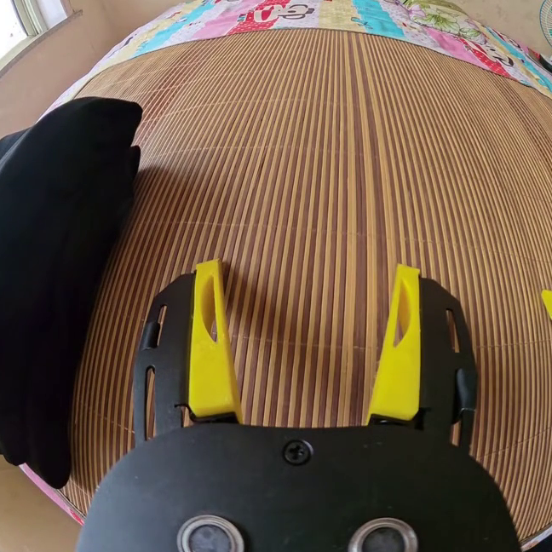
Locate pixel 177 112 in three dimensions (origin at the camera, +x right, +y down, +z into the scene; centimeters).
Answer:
(-12.3, -18.9, 23.4)

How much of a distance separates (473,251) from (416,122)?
0.499ft

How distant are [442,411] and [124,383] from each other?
0.187 meters

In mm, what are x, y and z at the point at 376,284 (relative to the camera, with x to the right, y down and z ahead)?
(64, 6, 143)

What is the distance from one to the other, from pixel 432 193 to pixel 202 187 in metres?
0.190

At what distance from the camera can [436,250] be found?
0.144 m

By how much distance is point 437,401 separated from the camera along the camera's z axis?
0.195 ft

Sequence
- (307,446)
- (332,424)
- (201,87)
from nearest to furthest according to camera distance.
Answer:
1. (307,446)
2. (332,424)
3. (201,87)

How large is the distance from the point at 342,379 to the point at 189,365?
0.088m

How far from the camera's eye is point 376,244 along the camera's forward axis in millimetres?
152

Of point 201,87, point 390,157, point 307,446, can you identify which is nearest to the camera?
point 307,446

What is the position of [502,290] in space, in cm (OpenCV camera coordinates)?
(16.7, 1.3, 12.7)

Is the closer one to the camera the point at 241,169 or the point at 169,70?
the point at 241,169

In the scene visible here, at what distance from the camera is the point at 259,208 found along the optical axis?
6.81 inches

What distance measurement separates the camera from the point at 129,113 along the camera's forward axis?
15.7 centimetres

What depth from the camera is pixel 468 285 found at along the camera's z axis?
0.133 meters

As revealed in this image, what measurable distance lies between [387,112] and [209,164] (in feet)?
0.617

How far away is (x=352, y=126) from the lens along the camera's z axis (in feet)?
0.630

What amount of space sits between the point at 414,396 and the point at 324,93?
0.284 m

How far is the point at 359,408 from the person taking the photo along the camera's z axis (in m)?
0.121

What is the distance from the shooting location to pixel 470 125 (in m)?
0.185

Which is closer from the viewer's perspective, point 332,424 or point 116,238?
point 332,424

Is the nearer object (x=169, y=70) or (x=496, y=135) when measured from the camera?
(x=496, y=135)
